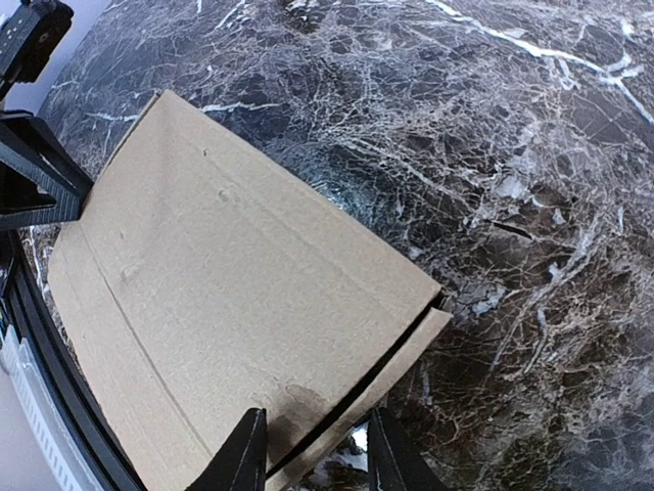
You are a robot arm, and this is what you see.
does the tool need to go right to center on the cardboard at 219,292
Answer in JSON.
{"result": false}
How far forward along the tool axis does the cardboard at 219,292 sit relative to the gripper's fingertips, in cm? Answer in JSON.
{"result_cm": 3.6}
